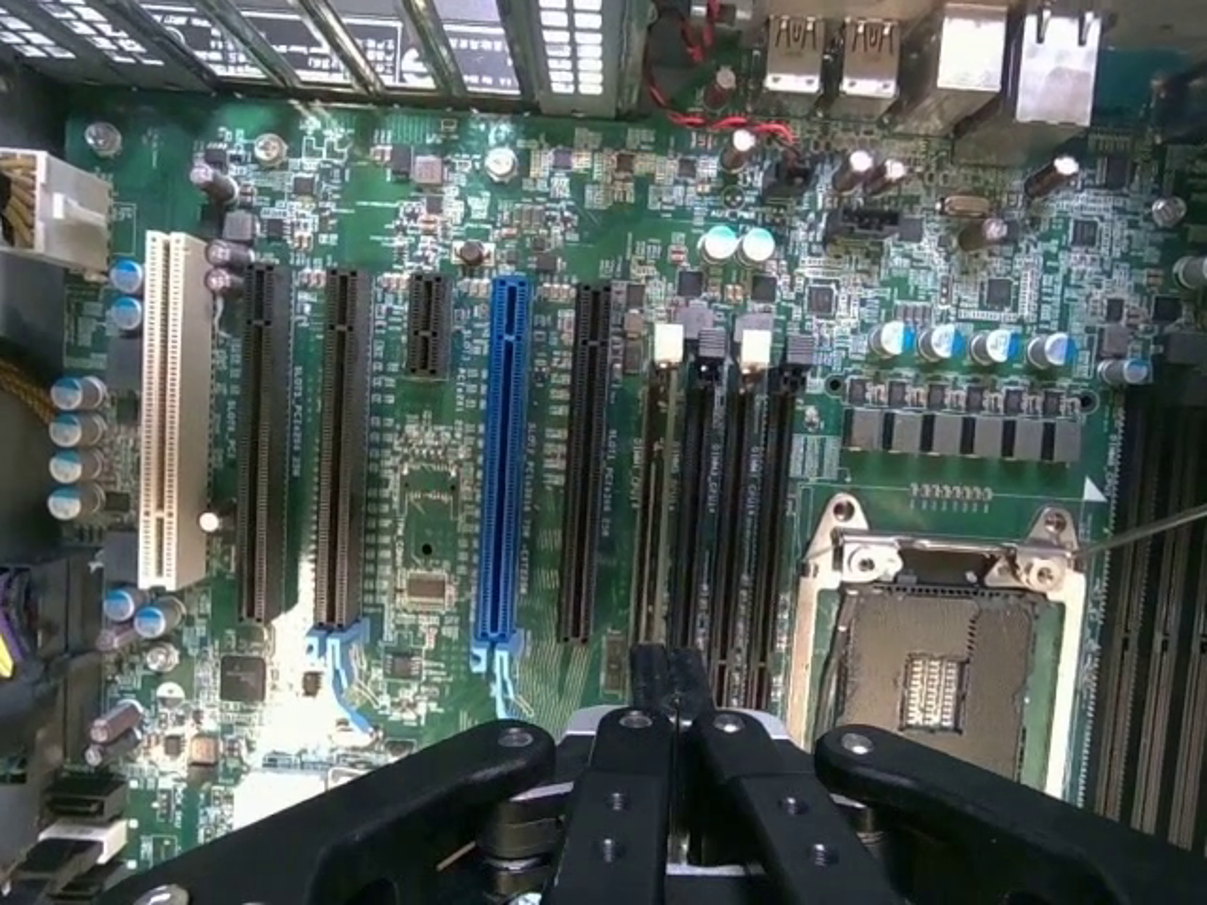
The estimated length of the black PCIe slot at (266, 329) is 3.4 inches.
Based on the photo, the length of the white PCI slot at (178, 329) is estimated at 3.3 inches.
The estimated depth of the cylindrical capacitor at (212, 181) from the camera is 6.9 inches.
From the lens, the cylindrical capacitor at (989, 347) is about 7.1 inches away.
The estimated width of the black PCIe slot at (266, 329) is 0.5 inches.
